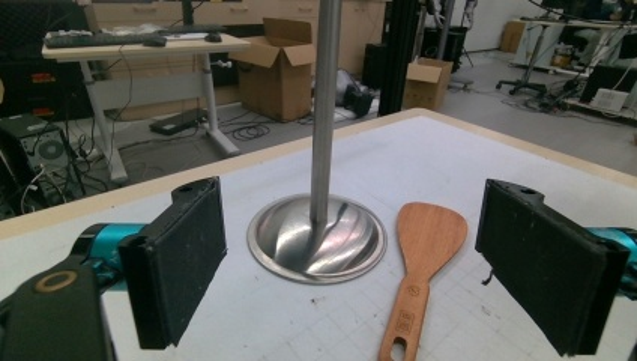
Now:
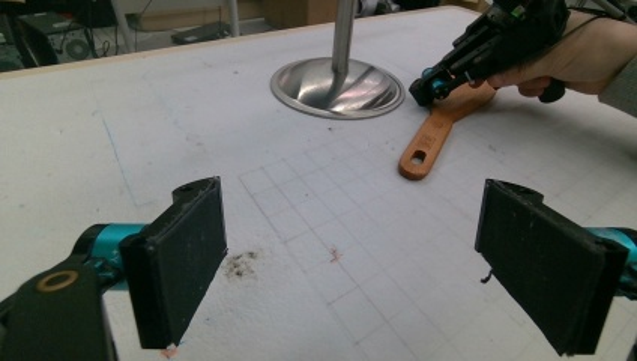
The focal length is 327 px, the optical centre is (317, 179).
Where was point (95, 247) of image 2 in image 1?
on the gripper
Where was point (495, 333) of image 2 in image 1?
out of view
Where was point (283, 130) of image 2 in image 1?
[262, 307]
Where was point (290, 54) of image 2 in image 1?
[267, 191]
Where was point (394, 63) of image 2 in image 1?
[372, 195]
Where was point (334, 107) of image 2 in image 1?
[314, 267]
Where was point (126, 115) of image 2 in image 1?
hidden
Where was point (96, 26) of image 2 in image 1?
[73, 117]
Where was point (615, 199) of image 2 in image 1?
out of view
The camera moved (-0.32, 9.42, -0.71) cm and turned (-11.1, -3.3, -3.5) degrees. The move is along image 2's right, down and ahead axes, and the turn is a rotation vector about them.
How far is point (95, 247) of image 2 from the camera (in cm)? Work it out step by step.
Same point in image 1: it moves with the camera, so can't triangulate
Depth by eye ≈ 7.4 cm
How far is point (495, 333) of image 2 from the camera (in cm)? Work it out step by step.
Same point in image 1: out of view, so can't triangulate
Depth by eye ≈ 16.4 cm
